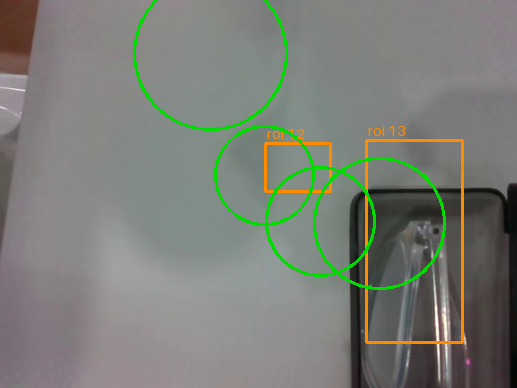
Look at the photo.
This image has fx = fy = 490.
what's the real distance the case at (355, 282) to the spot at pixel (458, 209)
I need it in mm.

About 59 mm.

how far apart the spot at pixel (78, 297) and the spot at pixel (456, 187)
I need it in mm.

About 189 mm.

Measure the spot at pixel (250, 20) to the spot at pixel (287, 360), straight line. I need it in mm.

About 164 mm.

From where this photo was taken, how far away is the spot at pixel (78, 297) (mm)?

About 236 mm.

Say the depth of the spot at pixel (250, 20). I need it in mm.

About 238 mm.

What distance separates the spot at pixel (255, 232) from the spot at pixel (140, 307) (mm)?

About 66 mm.

